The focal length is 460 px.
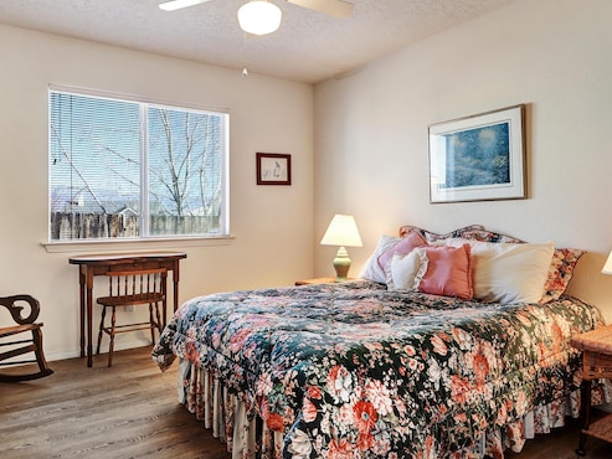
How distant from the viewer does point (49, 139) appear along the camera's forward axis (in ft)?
11.7

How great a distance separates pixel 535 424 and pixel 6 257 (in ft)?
12.0

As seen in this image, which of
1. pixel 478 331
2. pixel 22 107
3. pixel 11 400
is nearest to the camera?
pixel 478 331

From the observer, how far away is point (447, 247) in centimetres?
309

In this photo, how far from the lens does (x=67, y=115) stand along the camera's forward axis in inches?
145

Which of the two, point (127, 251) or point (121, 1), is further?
point (127, 251)

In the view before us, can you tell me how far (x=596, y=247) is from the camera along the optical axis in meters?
2.84

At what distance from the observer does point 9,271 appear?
11.2 feet

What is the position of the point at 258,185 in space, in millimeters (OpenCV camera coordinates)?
(-488, -454, 4683)

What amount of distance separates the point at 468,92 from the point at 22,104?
3.41 m

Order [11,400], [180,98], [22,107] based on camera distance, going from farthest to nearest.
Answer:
[180,98] > [22,107] > [11,400]

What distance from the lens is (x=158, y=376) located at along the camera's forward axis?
128 inches

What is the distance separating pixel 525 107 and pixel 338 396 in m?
2.47

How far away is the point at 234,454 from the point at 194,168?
9.44 ft

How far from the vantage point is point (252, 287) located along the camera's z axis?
465cm

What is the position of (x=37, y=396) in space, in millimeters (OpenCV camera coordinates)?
(-1698, 1055, 2860)

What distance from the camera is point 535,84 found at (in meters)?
3.08

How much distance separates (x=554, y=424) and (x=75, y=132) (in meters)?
3.89

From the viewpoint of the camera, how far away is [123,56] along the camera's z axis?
12.7 feet

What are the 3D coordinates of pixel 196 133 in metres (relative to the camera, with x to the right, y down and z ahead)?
(-1.06, -0.93, 4.36)

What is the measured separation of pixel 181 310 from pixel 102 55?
2.43 metres

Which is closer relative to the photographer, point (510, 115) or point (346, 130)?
point (510, 115)

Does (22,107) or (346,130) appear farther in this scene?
(346,130)
